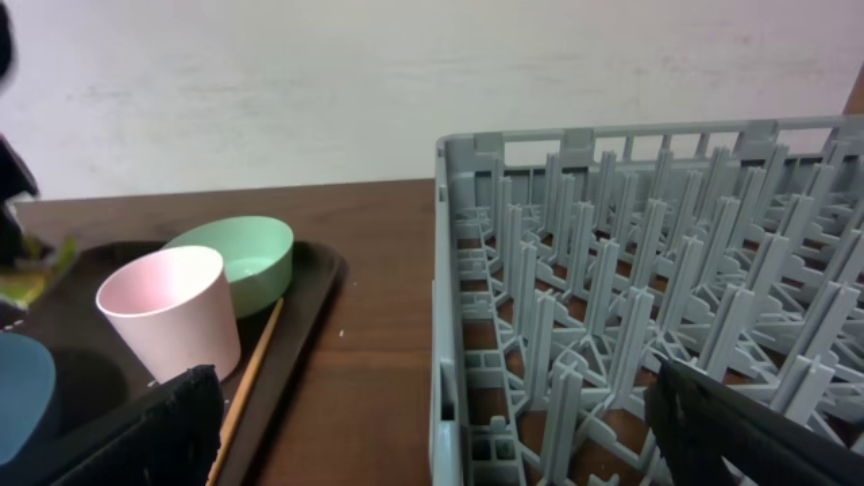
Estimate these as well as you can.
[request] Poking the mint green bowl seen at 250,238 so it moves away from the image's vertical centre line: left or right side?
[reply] Right.
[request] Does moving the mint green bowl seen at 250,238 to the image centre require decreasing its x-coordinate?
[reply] No.
